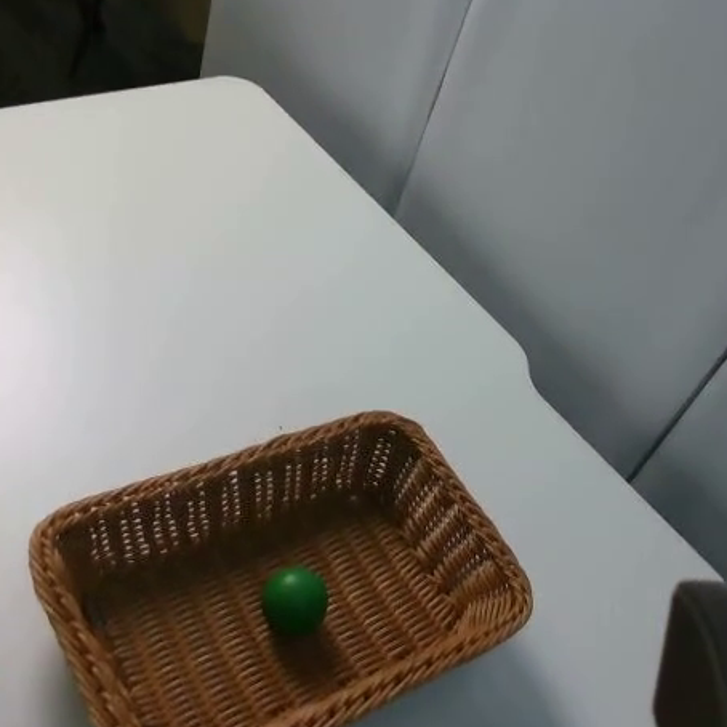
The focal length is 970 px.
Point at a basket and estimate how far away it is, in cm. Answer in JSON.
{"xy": [487, 548], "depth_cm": 68.1}
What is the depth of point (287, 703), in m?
0.626
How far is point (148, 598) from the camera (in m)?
0.647
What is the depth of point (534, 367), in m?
1.009
